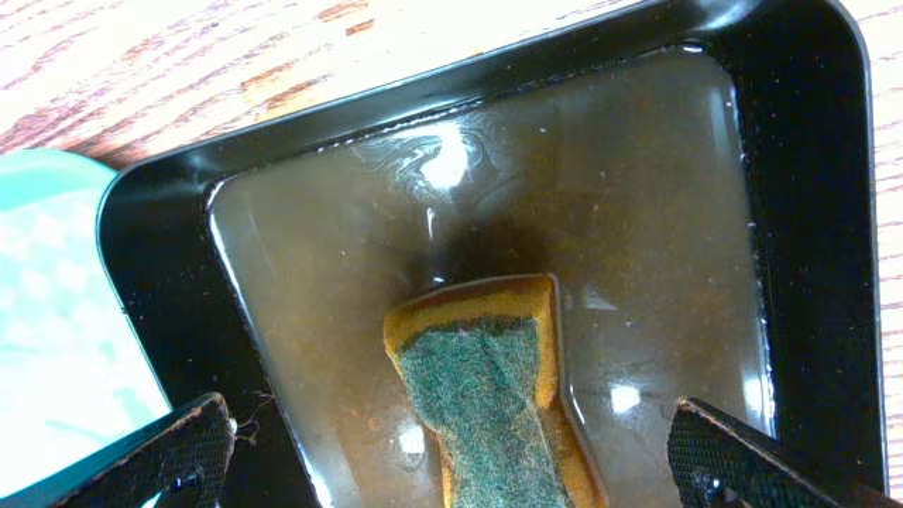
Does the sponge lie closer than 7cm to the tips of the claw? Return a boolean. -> true
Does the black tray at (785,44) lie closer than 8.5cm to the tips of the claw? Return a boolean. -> false
